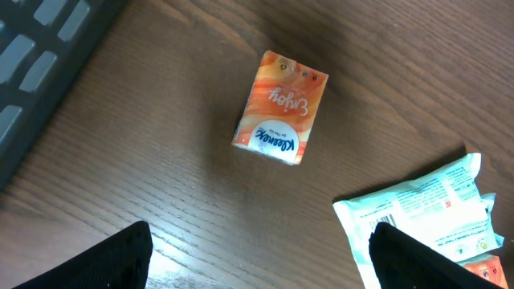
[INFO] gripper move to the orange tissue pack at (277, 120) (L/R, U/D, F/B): 1.4 centimeters to the right / 0.4 centimeters up / 10.9 centimeters forward
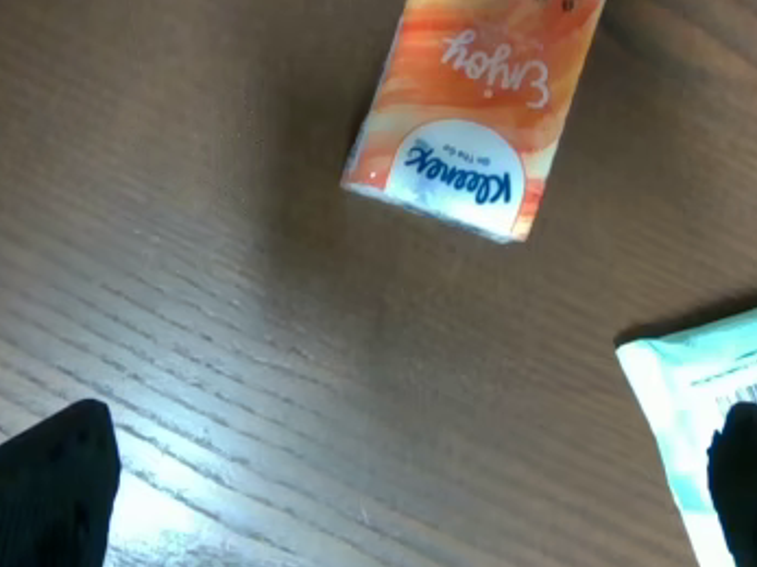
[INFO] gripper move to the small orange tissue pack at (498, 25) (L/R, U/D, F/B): 2.5 centimeters to the right / 2.8 centimeters up / 12.3 centimeters forward
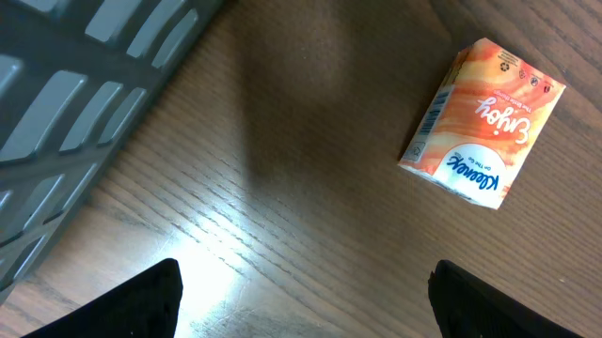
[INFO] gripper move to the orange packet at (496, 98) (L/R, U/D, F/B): 9.8 centimeters to the right / 3.7 centimeters up / 8.3 centimeters forward
